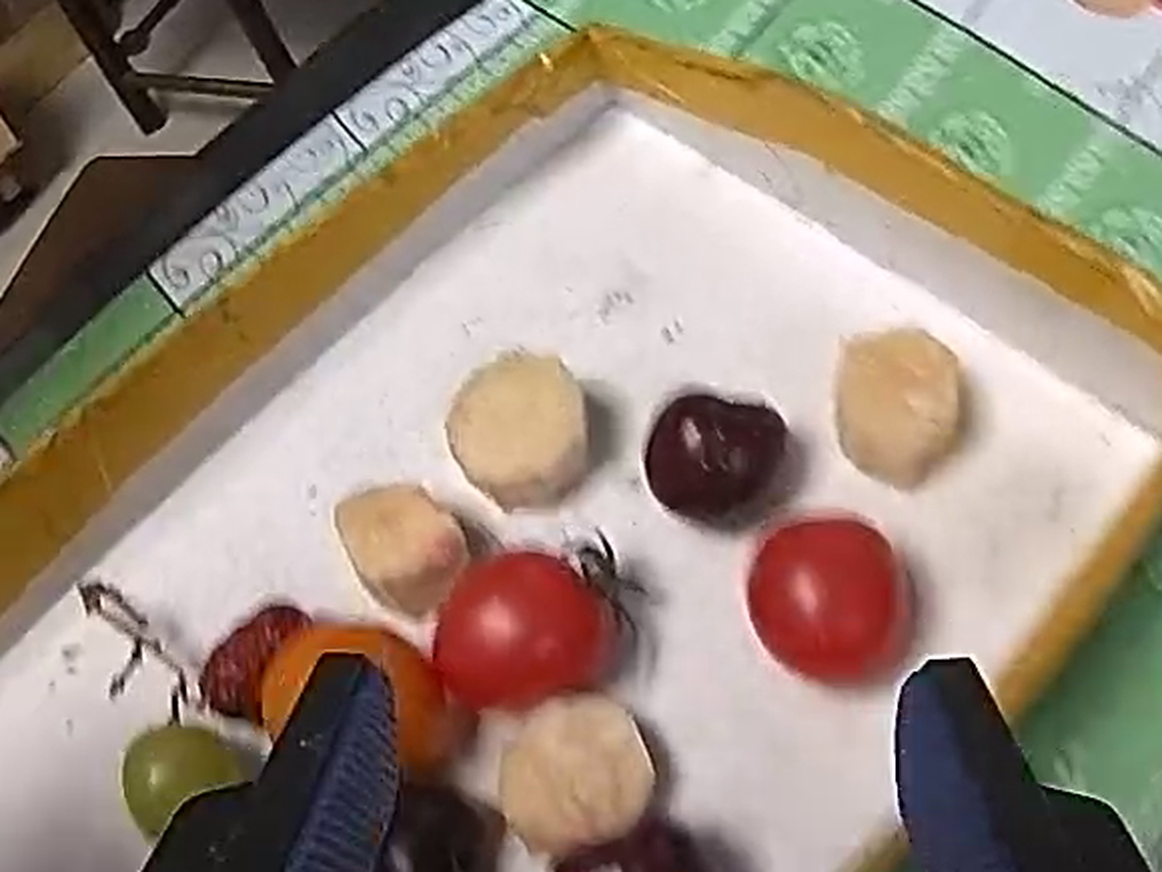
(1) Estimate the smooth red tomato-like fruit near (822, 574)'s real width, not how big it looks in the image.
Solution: 3.0 centimetres
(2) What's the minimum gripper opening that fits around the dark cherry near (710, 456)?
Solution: 2.8 centimetres
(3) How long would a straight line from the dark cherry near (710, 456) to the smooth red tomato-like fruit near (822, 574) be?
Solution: 3.6 centimetres
